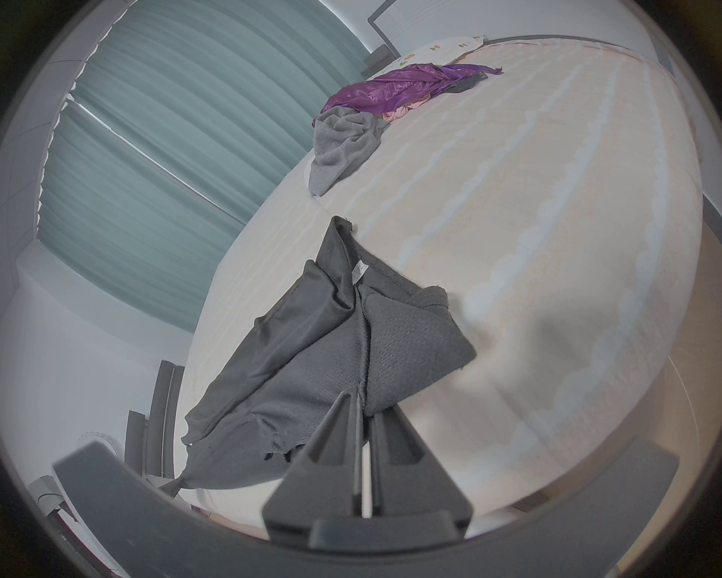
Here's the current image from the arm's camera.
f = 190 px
Operator: Tell me the distance from the camera to the point at (284, 185). Answer in centimetres.
Robot: 85.2 centimetres
Operator: Where along the depth axis is the point at (296, 162), counting from the camera, in centimetres?
Robot: 125.5 centimetres
Operator: Work out how far the point at (290, 334) is from the camera's viewpoint. Answer in centimetres.
Robot: 19.9 centimetres
Operator: closest to cam between the point at (293, 253) and the point at (258, 277)?
Robot: the point at (293, 253)
Operator: Find the depth of the point at (346, 122). Answer in centimetres.
Robot: 30.6 centimetres
Operator: camera to the point at (281, 374) distance pls
Answer in centimetres.
Robot: 18.2 centimetres
Operator: Tell me how far it is between the point at (293, 253) and the point at (284, 185). Answer in centimetres.
Robot: 72.7 centimetres
